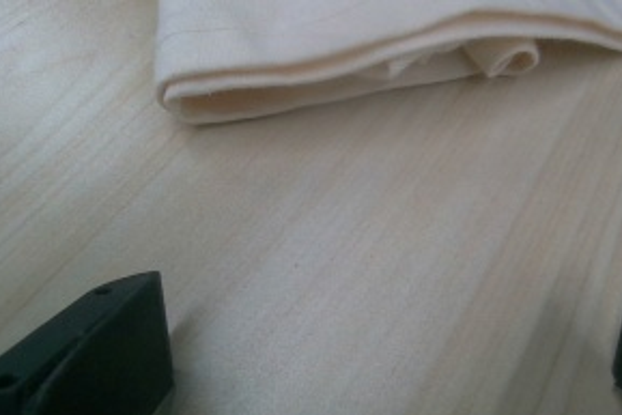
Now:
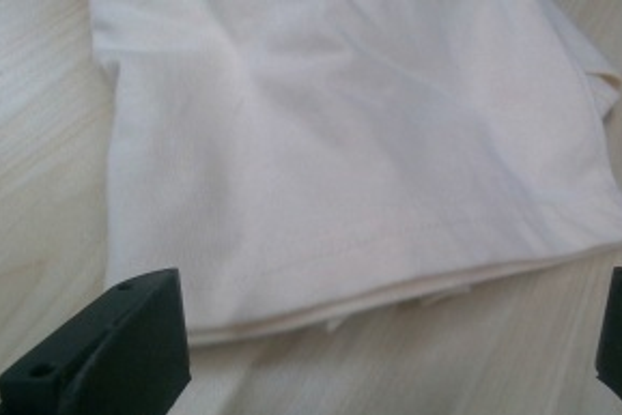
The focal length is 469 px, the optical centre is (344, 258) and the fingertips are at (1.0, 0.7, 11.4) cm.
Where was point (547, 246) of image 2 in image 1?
out of view
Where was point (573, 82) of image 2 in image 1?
out of view
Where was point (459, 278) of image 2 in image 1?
[530, 25]
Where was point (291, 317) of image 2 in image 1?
[351, 56]
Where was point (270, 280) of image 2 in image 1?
[329, 23]
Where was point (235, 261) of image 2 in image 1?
[291, 8]
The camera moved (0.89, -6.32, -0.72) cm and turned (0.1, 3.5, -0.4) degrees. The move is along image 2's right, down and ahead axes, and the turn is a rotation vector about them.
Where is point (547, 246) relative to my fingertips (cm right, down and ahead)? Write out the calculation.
In image 1: out of view, so can't triangulate
Estimated depth ≈ 14.2 cm
Right of the camera = (x - centre x) * depth / focal length = (547 - 344) * 14.2 / 469 = 6.1 cm
Down from the camera = (y - centre y) * depth / focal length = (246 - 258) * 14.2 / 469 = -0.4 cm
From the fingertips = (right, down, depth) - fingertips = (6.1, -0.4, 14.2) - (1.0, 0.7, 11.4) = (5.1, -1.1, 2.8) cm
Between the fingers? no
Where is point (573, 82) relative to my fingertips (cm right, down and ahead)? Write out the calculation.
In image 1: out of view, so can't triangulate
Estimated depth ≈ 17.1 cm
Right of the camera = (x - centre x) * depth / focal length = (573 - 344) * 17.1 / 469 = 8.3 cm
Down from the camera = (y - centre y) * depth / focal length = (82 - 258) * 17.1 / 469 = -6.4 cm
From the fingertips = (right, down, depth) - fingertips = (8.3, -6.4, 17.1) - (1.0, 0.7, 11.4) = (7.3, -7.1, 5.7) cm
Between the fingers? no
